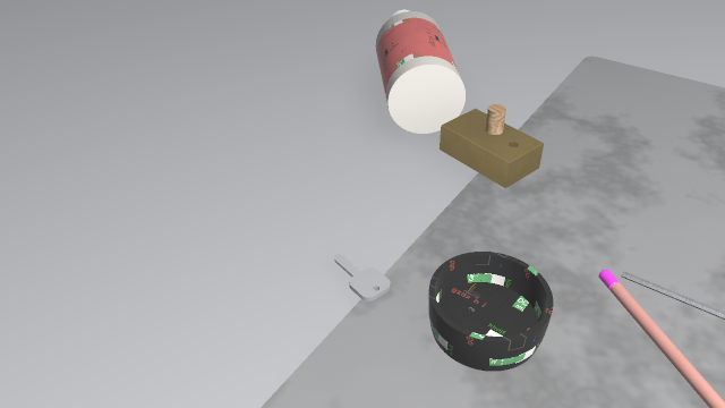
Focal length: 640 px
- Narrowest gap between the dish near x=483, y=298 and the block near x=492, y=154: 11 cm
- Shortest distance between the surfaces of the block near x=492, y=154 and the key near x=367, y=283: 13 cm
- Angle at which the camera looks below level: 39°
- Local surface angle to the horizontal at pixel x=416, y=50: 11°
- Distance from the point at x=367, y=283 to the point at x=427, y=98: 19 cm
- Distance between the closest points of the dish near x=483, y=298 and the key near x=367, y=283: 3 cm
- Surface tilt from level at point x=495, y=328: 0°
